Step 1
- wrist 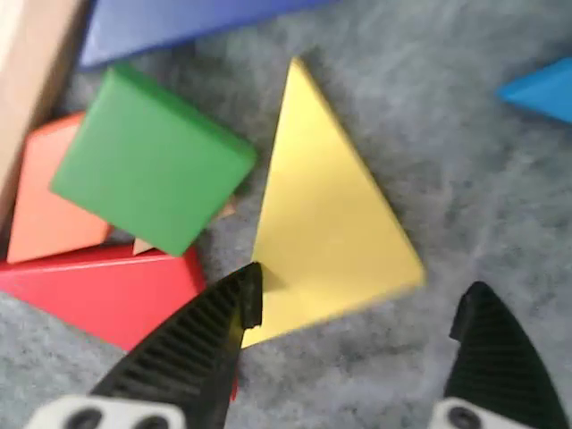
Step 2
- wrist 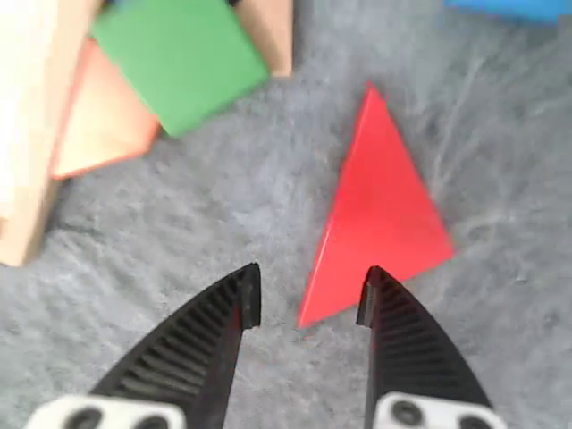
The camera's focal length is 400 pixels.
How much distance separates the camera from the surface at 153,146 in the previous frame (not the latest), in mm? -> 96 millimeters
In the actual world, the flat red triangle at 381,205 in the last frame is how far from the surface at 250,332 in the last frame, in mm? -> 77 millimeters
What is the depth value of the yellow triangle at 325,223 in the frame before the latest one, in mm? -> 117 millimeters
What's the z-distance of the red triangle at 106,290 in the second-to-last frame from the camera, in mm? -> 128 millimeters
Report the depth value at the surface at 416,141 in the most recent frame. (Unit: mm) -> 140 millimeters
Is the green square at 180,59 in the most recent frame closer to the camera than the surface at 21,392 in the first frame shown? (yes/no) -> Yes
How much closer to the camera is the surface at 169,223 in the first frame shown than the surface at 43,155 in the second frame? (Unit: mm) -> 29 millimeters
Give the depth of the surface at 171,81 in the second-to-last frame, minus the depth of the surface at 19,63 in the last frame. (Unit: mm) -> -22 millimeters
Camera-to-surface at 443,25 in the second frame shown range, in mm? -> 126 millimeters
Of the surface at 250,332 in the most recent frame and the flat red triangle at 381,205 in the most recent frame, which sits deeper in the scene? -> The surface at 250,332 in the most recent frame
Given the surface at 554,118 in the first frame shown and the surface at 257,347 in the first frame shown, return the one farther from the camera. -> The surface at 257,347 in the first frame shown
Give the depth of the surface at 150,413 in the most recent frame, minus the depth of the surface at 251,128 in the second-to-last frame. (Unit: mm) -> -38 millimeters
